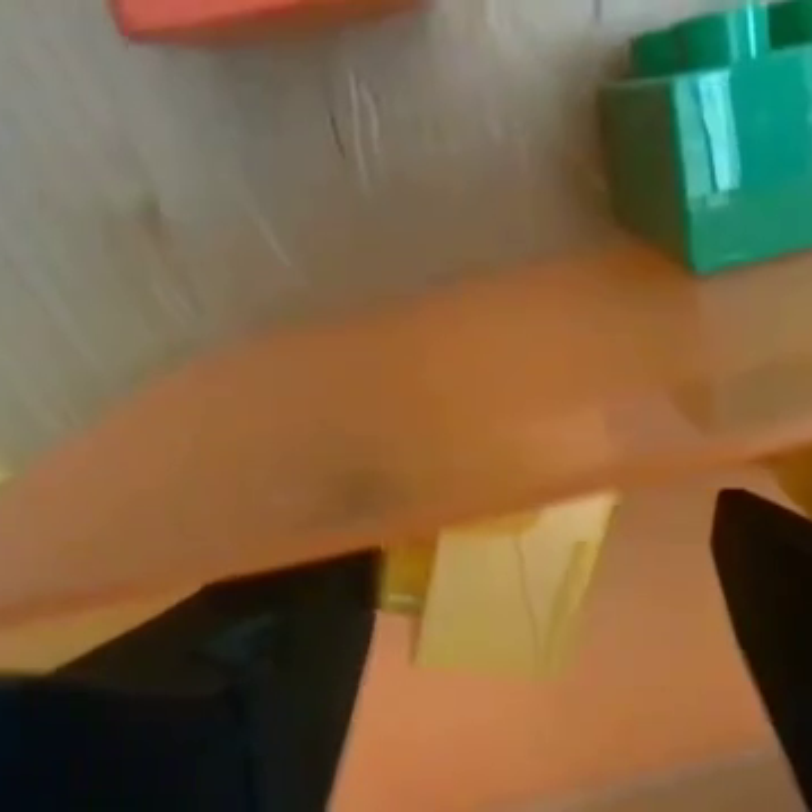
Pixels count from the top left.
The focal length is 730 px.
Question: distance from fingertips to the green brick seen at (792, 147)?
Answer: approx. 2.4 inches

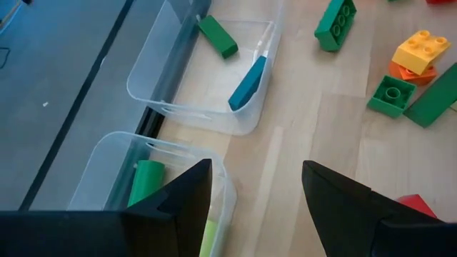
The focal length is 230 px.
Question: distance from fingertips to the green cylinder seen at (150, 174)?
Answer: approx. 7.3 inches

